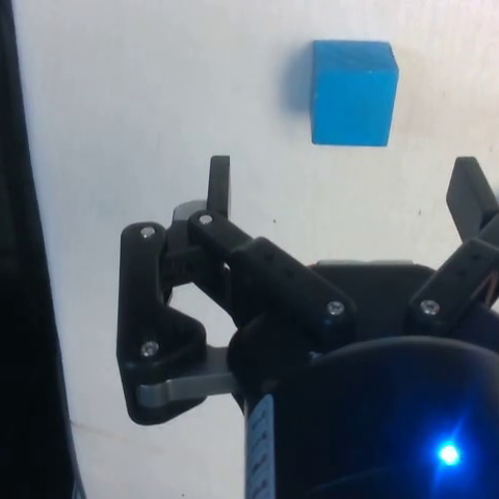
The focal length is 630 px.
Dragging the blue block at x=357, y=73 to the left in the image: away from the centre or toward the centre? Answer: toward the centre
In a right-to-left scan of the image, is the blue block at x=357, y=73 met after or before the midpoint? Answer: before
